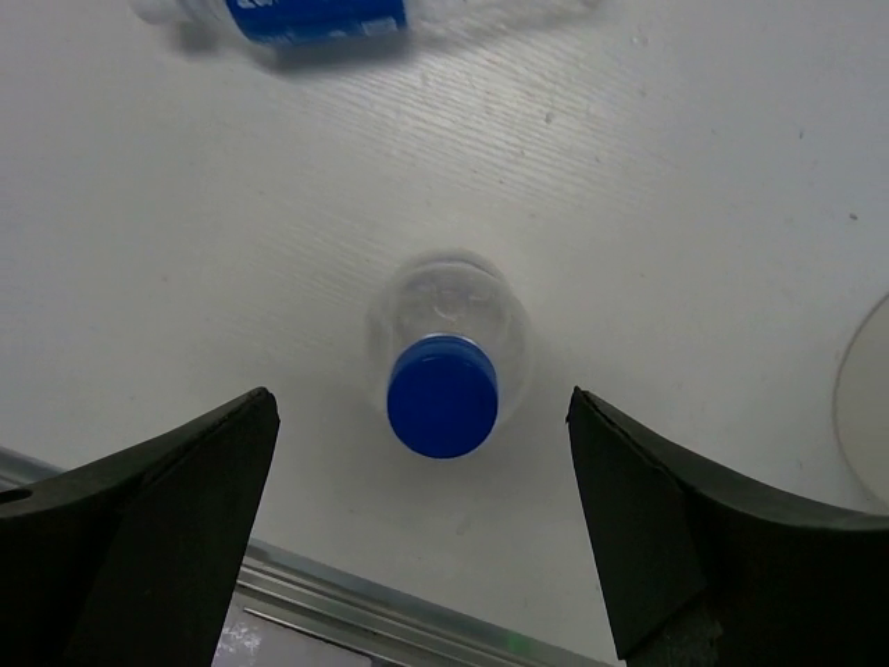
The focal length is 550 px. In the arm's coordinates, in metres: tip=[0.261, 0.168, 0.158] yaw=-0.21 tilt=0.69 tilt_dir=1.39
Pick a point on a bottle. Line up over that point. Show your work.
Bottle: pixel (454, 298)
Going straight down, the gripper lands at: (421, 402)
Offset right in the image: about 0.007 m
Offset up in the image: about 0.011 m
Image right, in the arm's axes = (cos(yaw), sin(yaw)) = (cos(-0.21), sin(-0.21)) = (0.978, -0.208)
Image up, in the arm's axes = (-sin(yaw), cos(yaw)) = (0.208, 0.978)
Move = offset right * image right + offset up * image up = 0.007 * (0.978, -0.208) + 0.011 * (0.208, 0.978) = (0.009, 0.009) m
Target = tip + move = (0.261, 0.168) + (0.009, 0.009) = (0.270, 0.177) m
Length of the move = sqrt(0.009^2 + 0.009^2) = 0.013 m
Already lined up (within 0.02 m)? 0.013 < 0.02, so yes
